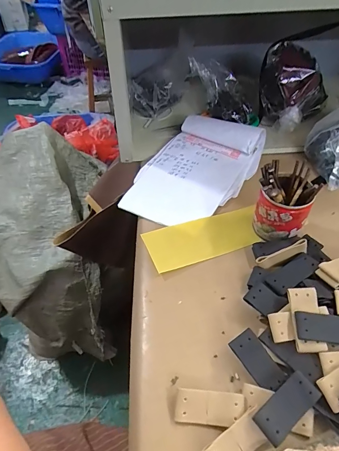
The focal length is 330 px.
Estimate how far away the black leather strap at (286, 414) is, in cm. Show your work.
Edge pixels: (310, 382), (263, 434)
Actual size ~ 6.0 cm
Apparent size = sqrt((310 - 263)**2 + (434 - 382)**2) = 70 px
Distance from the camera = focal length * actual size / apparent size = 330 * 6.0 / 70 = 28.3 cm
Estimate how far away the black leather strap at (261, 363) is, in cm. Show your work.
Edge pixels: (237, 336), (278, 388)
Actual size ~ 6.3 cm
Apparent size = sqrt((278 - 237)**2 + (388 - 336)**2) = 66 px
Distance from the camera = focal length * actual size / apparent size = 330 * 6.3 / 66 = 31.5 cm
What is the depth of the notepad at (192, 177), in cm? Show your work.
Edge pixels: (241, 124), (151, 221)
Actual size ~ 20.8 cm
Apparent size = sqrt((241 - 151)**2 + (221 - 124)**2) = 132 px
Distance from the camera = focal length * actual size / apparent size = 330 * 20.8 / 132 = 52.0 cm
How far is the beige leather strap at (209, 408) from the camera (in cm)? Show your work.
Edge pixels: (175, 404), (244, 411)
Actual size ~ 6.1 cm
Apparent size = sqrt((244 - 175)**2 + (411 - 404)**2) = 69 px
Distance from the camera = focal length * actual size / apparent size = 330 * 6.1 / 69 = 29.2 cm
